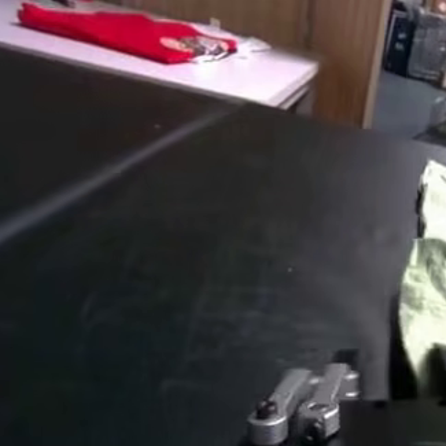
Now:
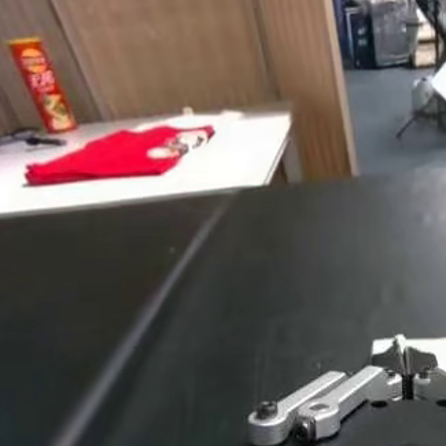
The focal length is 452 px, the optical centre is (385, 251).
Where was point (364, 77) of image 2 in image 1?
[391, 79]
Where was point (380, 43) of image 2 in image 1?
[417, 53]
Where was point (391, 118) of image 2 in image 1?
[406, 124]
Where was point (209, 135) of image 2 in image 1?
[230, 50]
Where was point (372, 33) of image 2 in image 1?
[411, 41]
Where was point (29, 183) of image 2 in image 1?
[21, 23]
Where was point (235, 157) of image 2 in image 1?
[251, 77]
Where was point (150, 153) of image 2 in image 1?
[163, 40]
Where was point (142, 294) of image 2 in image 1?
[109, 151]
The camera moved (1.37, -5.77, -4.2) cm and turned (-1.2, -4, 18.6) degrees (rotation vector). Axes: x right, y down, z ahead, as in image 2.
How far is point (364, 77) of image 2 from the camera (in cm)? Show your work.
Match in image 1: (391, 79)
Lens distortion: small
Without the rotation = (391, 79) rotated by (1.2, 4, -18.6) degrees = (365, 70)
Parallax in y = 70 - 77 = -7 px, too small to triangulate
Depth ≈ 560.3 cm
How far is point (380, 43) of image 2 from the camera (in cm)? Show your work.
Match in image 1: (417, 53)
Lens distortion: small
Without the rotation = (417, 53) rotated by (1.2, 4, -18.6) degrees = (381, 36)
Parallax in y = 36 - 43 = -7 px, too small to triangulate
Depth ≈ 589.0 cm
